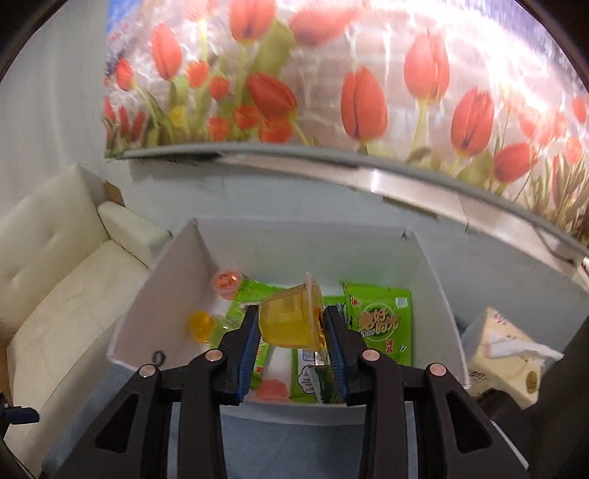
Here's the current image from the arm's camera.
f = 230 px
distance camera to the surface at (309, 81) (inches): 9.0
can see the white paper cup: no
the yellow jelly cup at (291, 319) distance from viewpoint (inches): 4.1
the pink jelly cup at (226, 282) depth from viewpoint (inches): 12.1
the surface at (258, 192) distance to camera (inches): 16.4
